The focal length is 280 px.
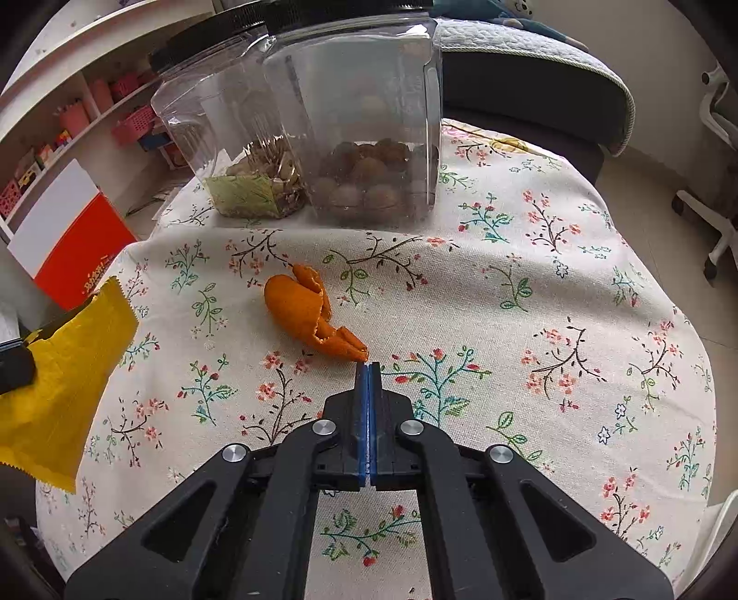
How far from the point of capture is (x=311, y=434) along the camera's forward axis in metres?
0.072

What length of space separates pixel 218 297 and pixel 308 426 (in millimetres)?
134

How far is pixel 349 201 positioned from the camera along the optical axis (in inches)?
6.97

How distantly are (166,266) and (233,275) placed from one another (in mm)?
83

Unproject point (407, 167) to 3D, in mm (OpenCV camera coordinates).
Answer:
(23, -79, 155)

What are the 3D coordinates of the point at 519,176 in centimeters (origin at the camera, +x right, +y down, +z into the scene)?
(11.9, -10.0, 18.9)

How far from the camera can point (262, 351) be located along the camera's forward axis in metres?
0.148

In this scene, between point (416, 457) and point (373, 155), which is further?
point (373, 155)

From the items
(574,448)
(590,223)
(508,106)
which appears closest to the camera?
(574,448)

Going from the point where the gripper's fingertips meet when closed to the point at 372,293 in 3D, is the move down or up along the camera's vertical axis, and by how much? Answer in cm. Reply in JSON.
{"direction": "up", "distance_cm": 4.1}

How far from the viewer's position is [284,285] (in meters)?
0.145

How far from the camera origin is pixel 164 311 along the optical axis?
17.3cm

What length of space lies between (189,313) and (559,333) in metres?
0.232

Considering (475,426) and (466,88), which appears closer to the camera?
(475,426)

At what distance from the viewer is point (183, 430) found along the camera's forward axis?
0.125m

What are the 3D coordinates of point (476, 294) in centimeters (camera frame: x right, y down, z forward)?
(5.8, -0.4, 14.8)

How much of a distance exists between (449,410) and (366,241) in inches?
3.98

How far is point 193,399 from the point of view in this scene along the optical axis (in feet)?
0.445

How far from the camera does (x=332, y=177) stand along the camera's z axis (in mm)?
165

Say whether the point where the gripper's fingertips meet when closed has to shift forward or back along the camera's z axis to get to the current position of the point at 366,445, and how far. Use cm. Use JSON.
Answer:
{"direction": "back", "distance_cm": 5.6}

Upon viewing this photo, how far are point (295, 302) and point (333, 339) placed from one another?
27mm

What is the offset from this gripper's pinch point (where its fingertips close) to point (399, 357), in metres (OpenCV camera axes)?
(0.014, -0.009, 0.009)

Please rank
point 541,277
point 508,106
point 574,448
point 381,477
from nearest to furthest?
1. point 381,477
2. point 574,448
3. point 541,277
4. point 508,106

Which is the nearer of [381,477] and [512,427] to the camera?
[381,477]

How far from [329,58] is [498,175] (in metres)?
0.157

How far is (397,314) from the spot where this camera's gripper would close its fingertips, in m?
0.040

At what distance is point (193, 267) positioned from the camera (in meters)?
0.190
